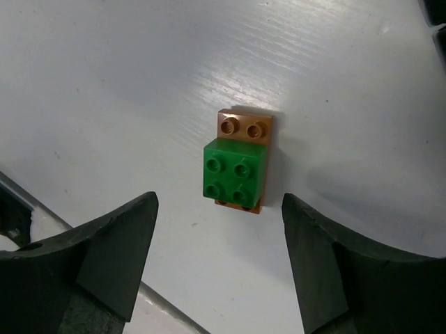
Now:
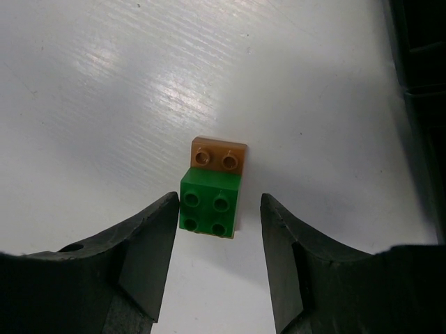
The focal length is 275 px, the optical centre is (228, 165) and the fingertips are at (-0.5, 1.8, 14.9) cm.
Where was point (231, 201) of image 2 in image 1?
[252, 168]
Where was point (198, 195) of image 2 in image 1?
[219, 161]
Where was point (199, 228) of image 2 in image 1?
[221, 196]
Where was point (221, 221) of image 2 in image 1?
[242, 188]
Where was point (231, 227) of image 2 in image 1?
[253, 197]
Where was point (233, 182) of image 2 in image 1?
[256, 150]
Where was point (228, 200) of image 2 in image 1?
[249, 166]
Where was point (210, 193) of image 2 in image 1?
[232, 160]
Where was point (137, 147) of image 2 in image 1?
[176, 122]
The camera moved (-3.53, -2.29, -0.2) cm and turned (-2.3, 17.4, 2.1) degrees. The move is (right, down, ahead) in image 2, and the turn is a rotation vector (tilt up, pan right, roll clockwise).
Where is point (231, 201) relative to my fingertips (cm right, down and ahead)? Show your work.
Same point in image 1: (252, 168)
Lens distortion: small
Corrected for the turn = (252, 168) rotated by (2.3, -17.4, -2.1) degrees = (167, 157)
Parallax in x = 167 - 231 = -64 px
Pixels from centre = 167 - 228 = -61 px
Depth = (focal length * move right - pixels from centre * move ahead) / parallax = (275 * (-3.53) - (-61) * (-0.2)) / (-64) = (-970.75 - 12.2) / (-64) = -982.95 / (-64) = 15.4 cm
Right of the camera = (x - centre x) * depth / focal length = (231 - 228) * 15.4 / 275 = 0.2 cm
Down from the camera = (y - centre y) * depth / focal length = (201 - 165) * 15.4 / 275 = 2.0 cm
Offset = (right, down, depth) - fingertips = (0.2, 2.0, 15.4) - (-0.5, 1.8, 14.9) = (0.7, 0.2, 0.5) cm
Would closing now pinch that exact spot? yes
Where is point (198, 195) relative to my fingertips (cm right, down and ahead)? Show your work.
Same point in image 1: (219, 161)
Lens distortion: small
Corrected for the turn = (219, 161) rotated by (2.3, -17.4, -2.1) degrees = (131, 151)
Parallax in x = 131 - 198 = -67 px
Pixels from centre = 131 - 228 = -97 px
Depth = (focal length * move right - pixels from centre * move ahead) / parallax = (275 * (-3.53) - (-97) * (-0.2)) / (-67) = (-970.75 - 19.4) / (-67) = -990.15 / (-67) = 14.8 cm
Right of the camera = (x - centre x) * depth / focal length = (198 - 228) * 14.8 / 275 = -1.6 cm
Down from the camera = (y - centre y) * depth / focal length = (195 - 165) * 14.8 / 275 = 1.6 cm
Offset = (right, down, depth) - fingertips = (-1.6, 1.6, 14.8) - (-0.5, 1.8, 14.9) = (-1.1, -0.2, -0.1) cm
Would closing now pinch that exact spot? yes
